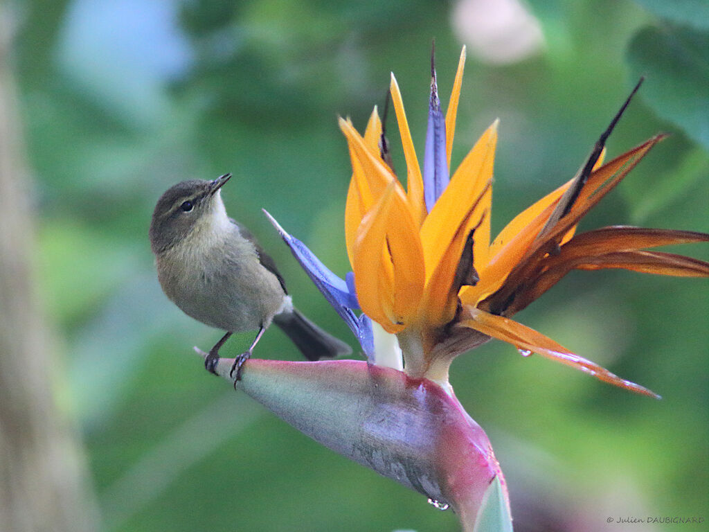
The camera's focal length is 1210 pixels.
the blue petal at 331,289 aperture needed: 15 mm
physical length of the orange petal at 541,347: 82 mm
